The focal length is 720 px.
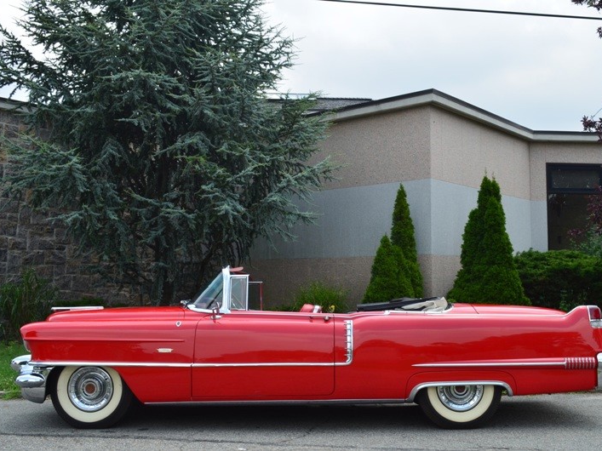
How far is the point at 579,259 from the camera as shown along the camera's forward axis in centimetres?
1339

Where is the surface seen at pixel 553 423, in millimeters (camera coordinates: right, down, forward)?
(2337, 1836, 6627)

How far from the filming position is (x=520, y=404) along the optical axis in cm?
756

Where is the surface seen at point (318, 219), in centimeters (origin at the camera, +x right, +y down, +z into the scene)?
(37, -11, 1478)

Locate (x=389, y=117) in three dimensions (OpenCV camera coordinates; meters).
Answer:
(1.70, -2.07, 13.80)

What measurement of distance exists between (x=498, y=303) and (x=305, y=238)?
14.9 ft

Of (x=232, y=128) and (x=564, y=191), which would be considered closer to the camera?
(x=232, y=128)

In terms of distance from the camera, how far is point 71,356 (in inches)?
250

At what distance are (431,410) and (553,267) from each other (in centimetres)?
754

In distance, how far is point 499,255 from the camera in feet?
40.2

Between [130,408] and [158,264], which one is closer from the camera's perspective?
[130,408]

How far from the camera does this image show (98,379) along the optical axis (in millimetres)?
6451

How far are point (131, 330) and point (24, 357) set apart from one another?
110cm

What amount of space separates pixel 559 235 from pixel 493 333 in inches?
474

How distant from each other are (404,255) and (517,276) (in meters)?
1.97

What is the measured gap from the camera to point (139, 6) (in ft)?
37.4

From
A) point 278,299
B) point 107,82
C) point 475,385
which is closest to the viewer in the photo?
point 475,385

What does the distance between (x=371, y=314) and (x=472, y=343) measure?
927 mm

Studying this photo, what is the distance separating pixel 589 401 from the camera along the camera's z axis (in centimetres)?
778

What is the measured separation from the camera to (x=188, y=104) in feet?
39.3

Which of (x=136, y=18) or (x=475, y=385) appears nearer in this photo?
(x=475, y=385)

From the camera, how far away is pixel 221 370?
6.25 meters

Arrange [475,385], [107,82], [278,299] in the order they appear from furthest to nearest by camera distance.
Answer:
[278,299] → [107,82] → [475,385]
